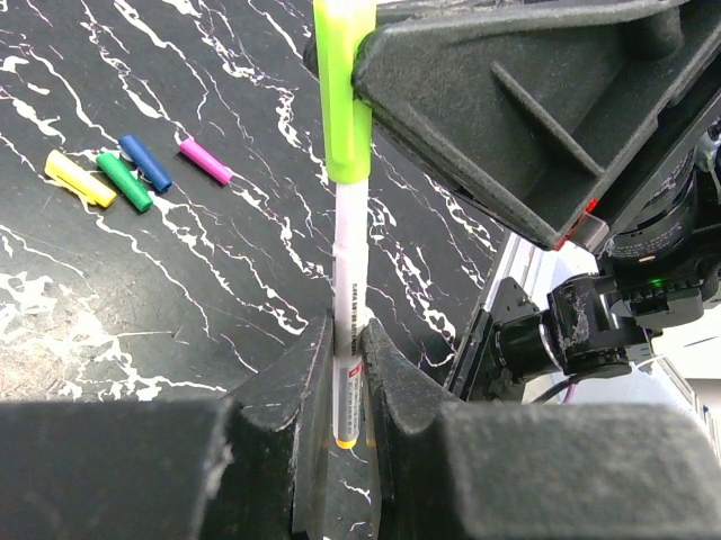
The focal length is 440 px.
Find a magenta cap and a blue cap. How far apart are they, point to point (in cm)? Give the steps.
Magenta cap: at (192, 149), depth ≈ 32.2 cm
Blue cap: at (136, 151), depth ≈ 29.4 cm
Offset in the image plane ≈ 2.8 cm
Depth offset = 32.2 - 29.4 = 2.8 cm
Total distance = √(offset in the image plane² + depth offset²) = √(2.8² + 2.8²) = 4.0 cm
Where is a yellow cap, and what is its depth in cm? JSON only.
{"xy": [61, 169], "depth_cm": 26.1}
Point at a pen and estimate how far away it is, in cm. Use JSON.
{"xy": [344, 21], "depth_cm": 8.4}
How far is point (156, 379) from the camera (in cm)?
25.9
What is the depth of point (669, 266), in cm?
23.4
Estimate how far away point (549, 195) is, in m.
0.130
